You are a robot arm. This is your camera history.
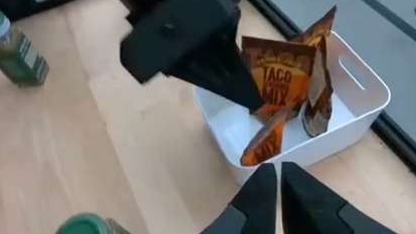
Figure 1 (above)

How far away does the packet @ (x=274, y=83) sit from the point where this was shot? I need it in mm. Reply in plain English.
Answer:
Roughly 383 millimeters.
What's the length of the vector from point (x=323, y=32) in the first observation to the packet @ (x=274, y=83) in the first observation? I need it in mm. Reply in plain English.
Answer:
That's roughly 83 millimeters.
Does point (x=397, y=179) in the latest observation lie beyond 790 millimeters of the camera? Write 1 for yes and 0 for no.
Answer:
0
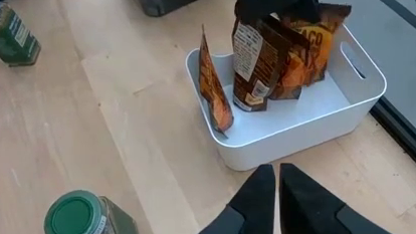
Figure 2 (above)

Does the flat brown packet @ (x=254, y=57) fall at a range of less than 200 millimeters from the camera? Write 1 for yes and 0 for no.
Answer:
0
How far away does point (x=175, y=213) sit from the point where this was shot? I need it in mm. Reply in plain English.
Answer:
I'd estimate 366 millimeters.
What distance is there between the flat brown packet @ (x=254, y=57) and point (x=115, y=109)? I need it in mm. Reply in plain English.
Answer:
Around 203 millimeters, point to point.
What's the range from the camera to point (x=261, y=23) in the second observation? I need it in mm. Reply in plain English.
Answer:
It's roughly 339 millimeters from the lens.
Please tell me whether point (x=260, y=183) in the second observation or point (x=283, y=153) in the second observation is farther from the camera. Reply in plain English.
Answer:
I'd go with point (x=283, y=153) in the second observation.
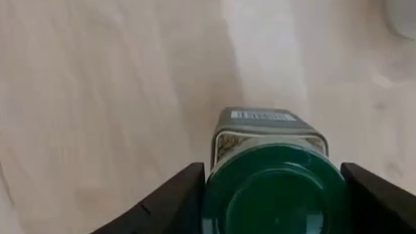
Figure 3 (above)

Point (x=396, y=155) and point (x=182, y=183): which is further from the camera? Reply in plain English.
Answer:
Point (x=396, y=155), it's more distant.
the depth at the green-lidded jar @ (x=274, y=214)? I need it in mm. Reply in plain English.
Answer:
Maybe 88 millimeters.
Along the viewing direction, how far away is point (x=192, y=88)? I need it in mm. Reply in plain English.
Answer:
Estimated at 241 millimeters.
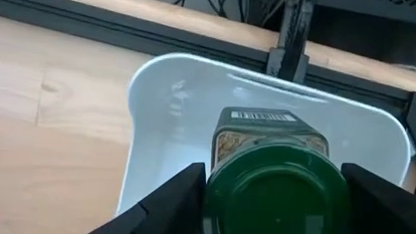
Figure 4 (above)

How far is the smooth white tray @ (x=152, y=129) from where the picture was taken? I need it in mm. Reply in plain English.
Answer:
202 millimeters.
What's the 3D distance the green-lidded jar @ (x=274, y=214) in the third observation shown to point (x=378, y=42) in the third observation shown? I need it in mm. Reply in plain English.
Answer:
193 millimeters
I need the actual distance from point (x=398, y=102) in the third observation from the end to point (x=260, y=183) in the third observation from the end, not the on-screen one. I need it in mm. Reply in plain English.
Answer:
Around 1517 millimeters, point to point.
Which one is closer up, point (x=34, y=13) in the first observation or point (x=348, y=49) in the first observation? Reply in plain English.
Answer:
The closer one is point (x=348, y=49) in the first observation.
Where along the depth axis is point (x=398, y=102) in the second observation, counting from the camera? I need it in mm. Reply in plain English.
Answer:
I'd estimate 1355 millimeters.
